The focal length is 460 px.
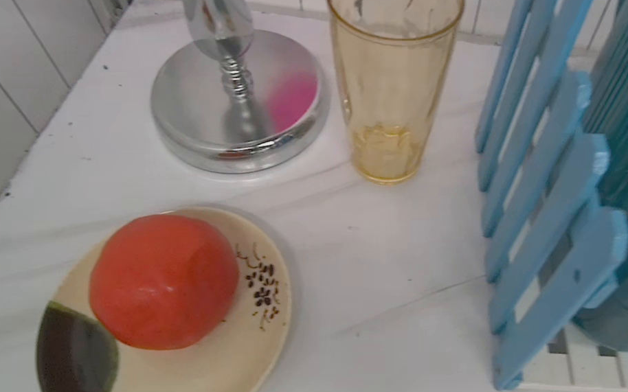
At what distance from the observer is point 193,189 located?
37.9 cm

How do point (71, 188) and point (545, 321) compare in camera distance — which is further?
point (71, 188)

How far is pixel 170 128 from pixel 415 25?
8.05 inches

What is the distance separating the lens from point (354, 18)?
308 millimetres

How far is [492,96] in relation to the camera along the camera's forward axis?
1.111 ft

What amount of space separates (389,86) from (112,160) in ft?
0.789

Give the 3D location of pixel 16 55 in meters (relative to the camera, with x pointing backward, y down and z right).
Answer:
(-0.460, -0.115, -0.258)

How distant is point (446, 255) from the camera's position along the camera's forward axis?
33.0 cm

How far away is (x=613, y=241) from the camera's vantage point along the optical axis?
148mm

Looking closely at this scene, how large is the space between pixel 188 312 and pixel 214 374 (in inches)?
1.89

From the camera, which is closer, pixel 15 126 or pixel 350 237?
pixel 350 237

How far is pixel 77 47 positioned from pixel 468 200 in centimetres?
41.7

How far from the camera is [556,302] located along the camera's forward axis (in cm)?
19.4

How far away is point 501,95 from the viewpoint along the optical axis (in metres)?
0.330

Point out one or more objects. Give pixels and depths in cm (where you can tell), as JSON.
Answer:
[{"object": "amber cup", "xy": [394, 74], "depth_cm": 27.1}, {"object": "chrome glass stand", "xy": [235, 103]}, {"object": "red fruit", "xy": [163, 279], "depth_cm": 26.4}, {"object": "plate", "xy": [188, 387], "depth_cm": 29.0}]

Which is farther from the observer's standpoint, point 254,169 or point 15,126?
point 15,126

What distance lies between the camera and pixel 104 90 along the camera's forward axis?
44.6cm

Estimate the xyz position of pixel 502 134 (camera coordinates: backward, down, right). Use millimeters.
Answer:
(-310, -40, 134)
